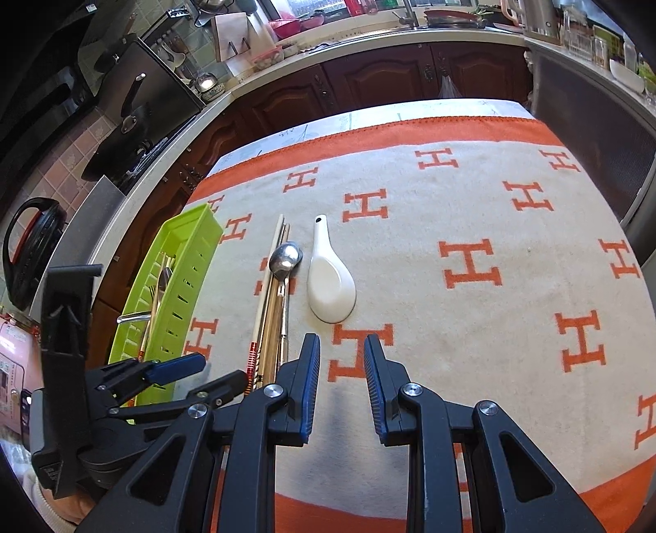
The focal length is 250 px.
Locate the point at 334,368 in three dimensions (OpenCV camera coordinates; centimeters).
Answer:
(-0.4, 6.4, 17.9)

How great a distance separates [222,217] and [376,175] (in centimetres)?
23.3

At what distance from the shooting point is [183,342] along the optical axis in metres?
0.244

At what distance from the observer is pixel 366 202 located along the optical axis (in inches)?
10.05

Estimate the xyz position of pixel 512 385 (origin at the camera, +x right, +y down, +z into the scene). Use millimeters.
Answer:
(116, 70, 129)

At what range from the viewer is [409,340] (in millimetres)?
172

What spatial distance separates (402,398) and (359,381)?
0.319 ft

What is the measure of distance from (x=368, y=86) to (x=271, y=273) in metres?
0.809

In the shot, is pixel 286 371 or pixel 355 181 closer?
pixel 286 371

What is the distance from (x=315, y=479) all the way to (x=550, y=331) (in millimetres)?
201

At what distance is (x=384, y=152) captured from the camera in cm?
29.4

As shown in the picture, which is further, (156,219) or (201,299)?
(156,219)

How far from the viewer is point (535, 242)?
0.556 ft

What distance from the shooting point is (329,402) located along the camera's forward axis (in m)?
0.166

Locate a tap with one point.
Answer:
(410,14)

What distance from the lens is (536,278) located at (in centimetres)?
15.6

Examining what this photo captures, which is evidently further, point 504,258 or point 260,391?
point 504,258

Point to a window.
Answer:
[328,6]

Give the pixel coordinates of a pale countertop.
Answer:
(292, 64)

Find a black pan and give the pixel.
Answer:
[131, 135]

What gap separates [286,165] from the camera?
14.02 inches
